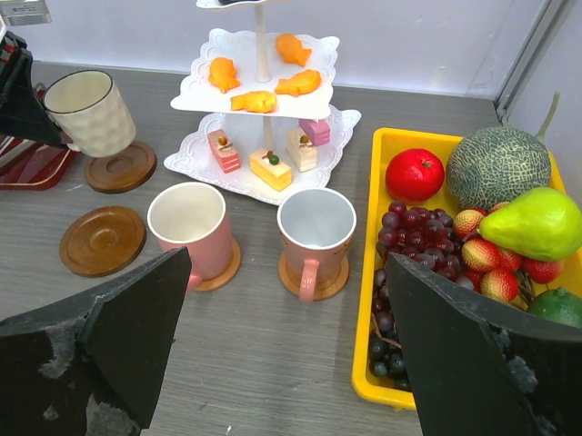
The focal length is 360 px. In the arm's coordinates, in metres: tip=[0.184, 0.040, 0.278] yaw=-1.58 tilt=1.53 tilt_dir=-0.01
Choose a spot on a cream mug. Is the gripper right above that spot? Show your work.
Cream mug: pixel (97, 104)
Where the gripper would land: (297, 396)
Gap right in the image ≈ -0.242 m
Gap up in the image ≈ 0.296 m
Image right, in the arm's axes = (cos(yaw), sin(yaw)) = (cos(-1.58), sin(-1.58)) = (-0.009, -1.000)
Image up, in the arm's axes = (-sin(yaw), cos(yaw)) = (1.000, -0.009)
Move = gap right × image right + gap up × image up = -0.242 × (-0.009, -1.000) + 0.296 × (1.000, -0.009) = (0.298, 0.239) m
Goal = tip + move = (0.184, 0.040) + (0.298, 0.239) = (0.482, 0.279) m
Distance to move = √(0.298² + 0.239²) = 0.382 m
Lined up (within 0.02 m)? 0.382 ≥ 0.02, so no
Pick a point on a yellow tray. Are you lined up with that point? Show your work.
Yellow tray: pixel (391, 141)
Where the gripper would land: (297, 396)
Gap right in the image ≈ 0.141 m
Gap up in the image ≈ 0.336 m
Image right, in the arm's axes = (cos(yaw), sin(yaw)) = (cos(-1.58), sin(-1.58)) = (-0.009, -1.000)
Image up, in the arm's axes = (-sin(yaw), cos(yaw)) = (1.000, -0.009)
Move = gap right × image right + gap up × image up = 0.141 × (-0.009, -1.000) + 0.336 × (1.000, -0.009) = (0.335, -0.144) m
Goal = tip + move = (0.184, 0.040) + (0.335, -0.144) = (0.519, -0.104) m
Distance to move = √(0.335² + (-0.144)²) = 0.365 m
Lined up (within 0.02 m)? 0.365 ≥ 0.02, so no
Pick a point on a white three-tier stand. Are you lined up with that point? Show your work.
White three-tier stand: pixel (188, 163)
Where the gripper would land: (297, 396)
Gap right in the image ≈ -0.168 m
Gap up in the image ≈ 0.327 m
Image right, in the arm's axes = (cos(yaw), sin(yaw)) = (cos(-1.58), sin(-1.58)) = (-0.009, -1.000)
Image up, in the arm's axes = (-sin(yaw), cos(yaw)) = (1.000, -0.009)
Move = gap right × image right + gap up × image up = -0.168 × (-0.009, -1.000) + 0.327 × (1.000, -0.009) = (0.329, 0.165) m
Goal = tip + move = (0.184, 0.040) + (0.329, 0.165) = (0.513, 0.205) m
Distance to move = √(0.329² + 0.165²) = 0.368 m
Lined up (within 0.02 m)? 0.368 ≥ 0.02, so no
